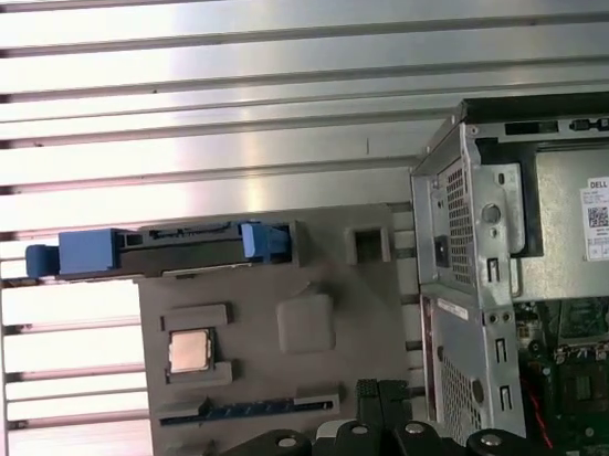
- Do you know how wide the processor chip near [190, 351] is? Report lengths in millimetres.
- 34 millimetres
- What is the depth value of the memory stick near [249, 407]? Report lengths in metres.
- 0.352 metres
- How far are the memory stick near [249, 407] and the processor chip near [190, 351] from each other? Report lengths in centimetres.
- 6.6 centimetres
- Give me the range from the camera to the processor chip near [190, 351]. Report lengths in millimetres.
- 355 millimetres
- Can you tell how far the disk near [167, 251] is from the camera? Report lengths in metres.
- 0.221 metres
